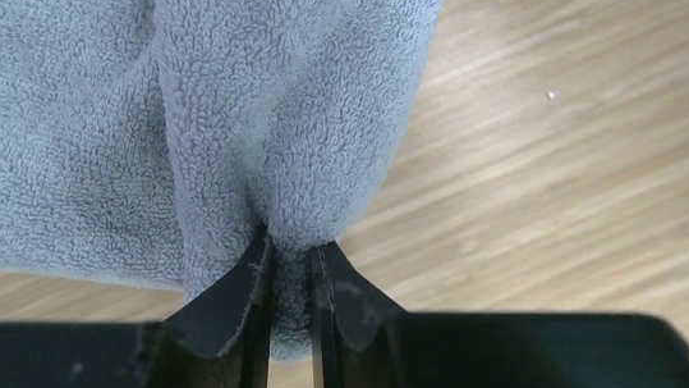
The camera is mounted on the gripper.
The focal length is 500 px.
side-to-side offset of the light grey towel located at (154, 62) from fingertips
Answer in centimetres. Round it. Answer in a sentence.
The horizontal offset in the image from the tool tip to the light grey towel located at (154, 62) is 4 centimetres to the left.
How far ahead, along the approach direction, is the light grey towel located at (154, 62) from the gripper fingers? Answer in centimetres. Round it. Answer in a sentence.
Looking down the gripper's axis, the fingertips are behind the light grey towel located at (154, 62) by 3 centimetres.
